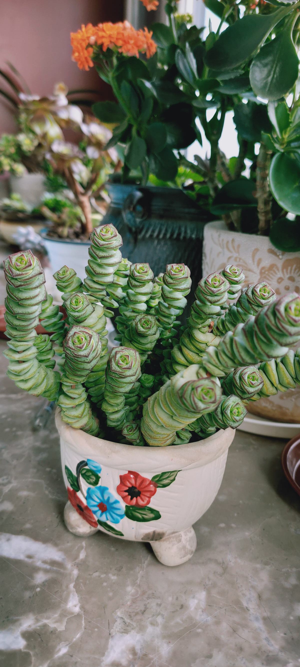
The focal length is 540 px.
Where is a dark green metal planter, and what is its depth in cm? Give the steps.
Location: (157, 226)
Edge pixels: (108, 187), (200, 259)
Span in pixels = √((200 − 108)² + (259 − 187)²) = 117 px
Actual span ≈ 12.8 cm
Distance = focal length × actual span / span in pixels = 540 × 12.8 / 117 = 59.1 cm
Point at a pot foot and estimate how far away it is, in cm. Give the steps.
Location: (175, 548)
Edge pixels: (156, 556), (195, 538)
Span in pixels = √((195 − 156)² + (556 − 538)²) = 43 px
Actual span ≈ 2.9 cm
Distance = focal length × actual span / span in pixels = 540 × 2.9 / 43 = 36.4 cm
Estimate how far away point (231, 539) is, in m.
0.393
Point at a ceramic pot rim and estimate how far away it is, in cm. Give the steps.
Location: (148, 453)
Edge pixels: (64, 442), (223, 453)
Span in pixels = √((223 − 64)² + (453 − 442)²) = 159 px
Actual span ≈ 9.5 cm
Distance = focal length × actual span / span in pixels = 540 × 9.5 / 159 = 32.3 cm
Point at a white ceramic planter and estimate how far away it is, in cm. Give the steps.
Location: (141, 488)
Edge pixels: (64, 480), (214, 496)
Span in pixels = √((214 − 64)² + (496 − 480)²) = 151 px
Actual span ≈ 9.4 cm
Distance = focal length × actual span / span in pixels = 540 × 9.4 / 151 = 33.6 cm
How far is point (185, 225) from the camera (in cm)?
59.3
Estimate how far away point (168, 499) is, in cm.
33.4
